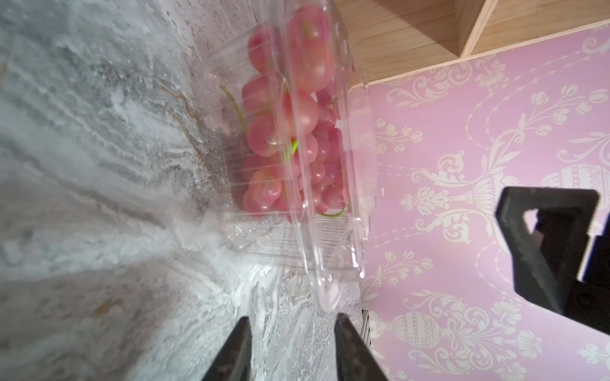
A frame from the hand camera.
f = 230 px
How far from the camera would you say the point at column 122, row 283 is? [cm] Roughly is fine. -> 8 centimetres.
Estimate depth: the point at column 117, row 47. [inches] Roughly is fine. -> 3 inches.
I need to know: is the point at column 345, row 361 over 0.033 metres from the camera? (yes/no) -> Yes.
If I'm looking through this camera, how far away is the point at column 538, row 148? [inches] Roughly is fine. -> 18 inches.
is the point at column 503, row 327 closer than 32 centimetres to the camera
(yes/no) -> No.
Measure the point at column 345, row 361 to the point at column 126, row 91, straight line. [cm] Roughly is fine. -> 12 centimetres.
